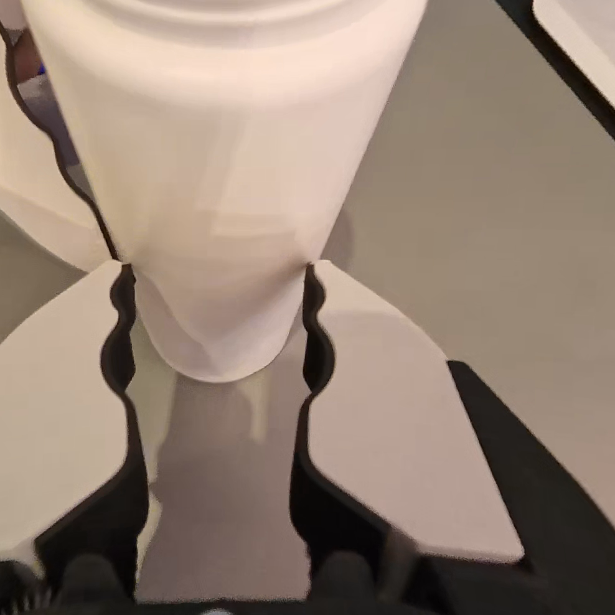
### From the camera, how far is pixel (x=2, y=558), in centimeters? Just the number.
5.7

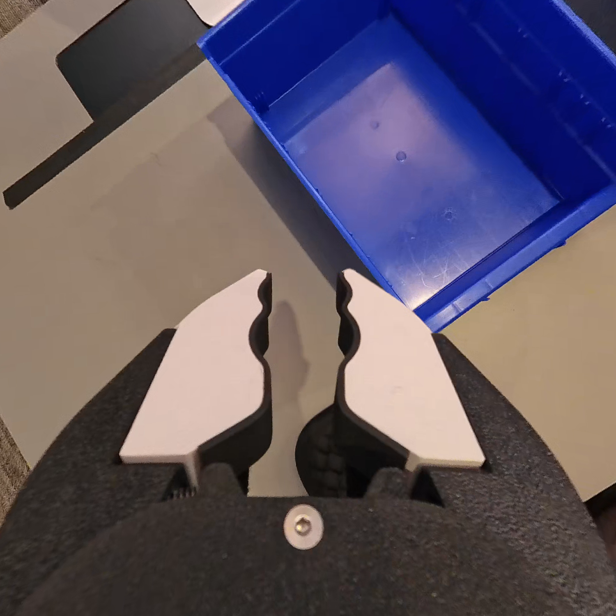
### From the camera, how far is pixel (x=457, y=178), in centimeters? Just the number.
32.3

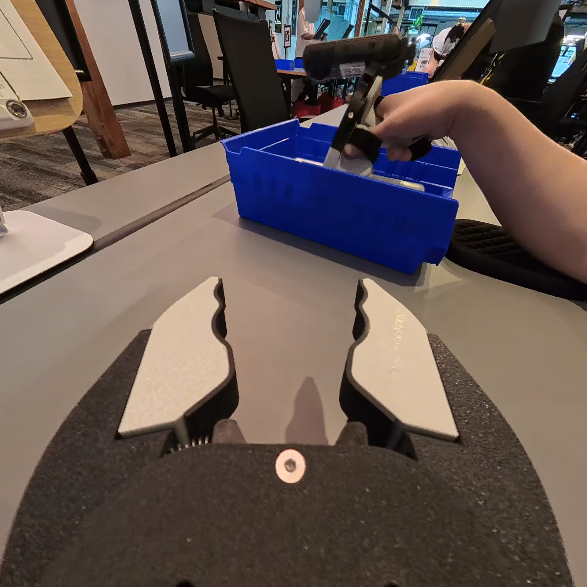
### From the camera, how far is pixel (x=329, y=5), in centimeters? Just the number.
437.5

